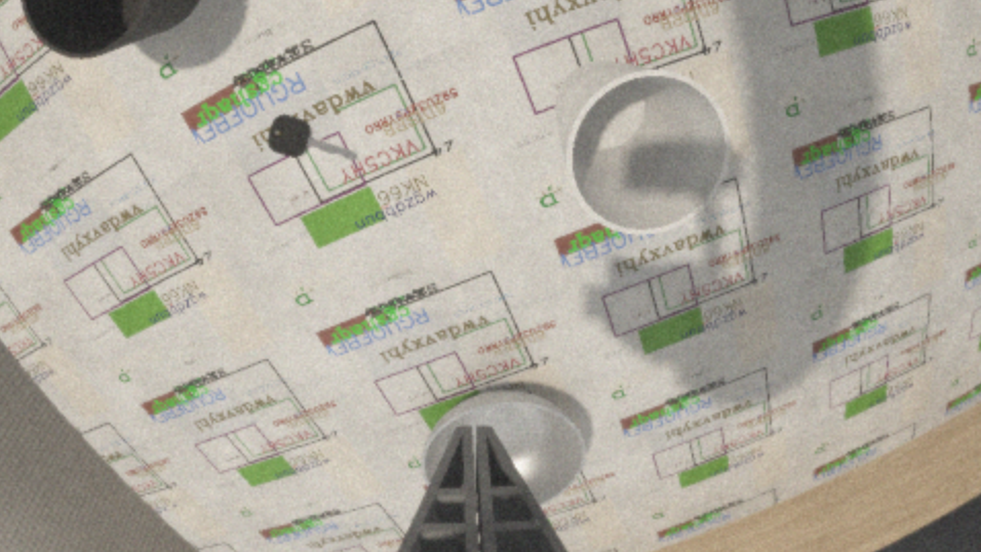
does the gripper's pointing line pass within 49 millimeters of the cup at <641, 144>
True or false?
False.

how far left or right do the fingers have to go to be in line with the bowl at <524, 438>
Right by 55 millimeters.

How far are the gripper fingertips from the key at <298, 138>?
301 millimeters.

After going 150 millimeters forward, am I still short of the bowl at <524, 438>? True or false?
True.

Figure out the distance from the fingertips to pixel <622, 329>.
362 millimeters.

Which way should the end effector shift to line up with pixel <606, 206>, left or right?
Right.

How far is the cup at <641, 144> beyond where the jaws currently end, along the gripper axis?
273 millimeters.

